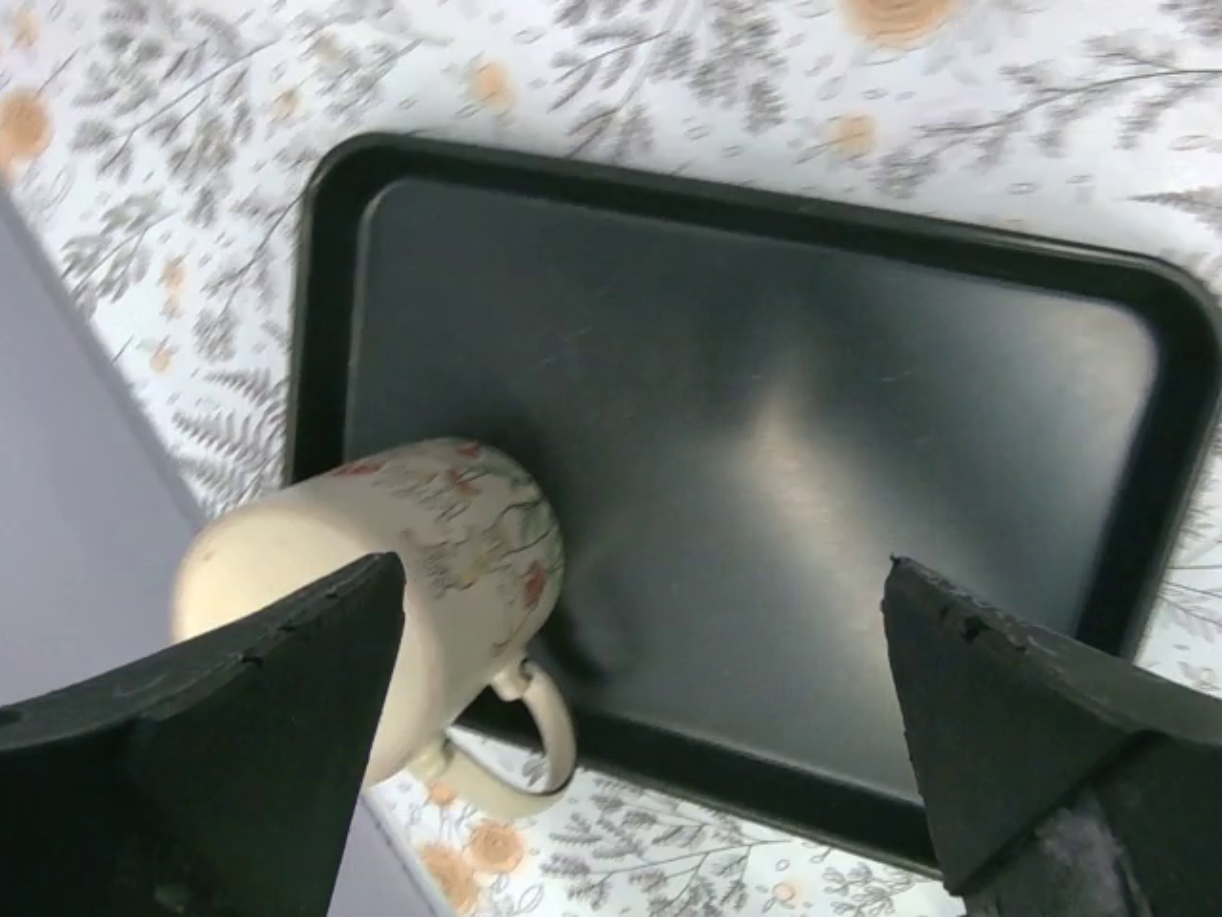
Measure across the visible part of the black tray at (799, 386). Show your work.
Physical size ≈ 24.5 cm
Edges: (678, 791), (782, 197)
Size in the image = √((782 - 678)² + (791 - 197)²) = 603 px
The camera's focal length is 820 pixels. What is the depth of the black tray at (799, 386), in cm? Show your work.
Distance = focal length · physical size / size in the image = 820 · 24.5 / 603 = 33.3 cm
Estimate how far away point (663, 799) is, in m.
0.370
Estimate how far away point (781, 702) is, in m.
0.345
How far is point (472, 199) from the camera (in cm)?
33.2
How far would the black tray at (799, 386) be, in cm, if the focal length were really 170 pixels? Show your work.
Distance = focal length · physical size / size in the image = 170 · 24.5 / 603 = 6.9 cm
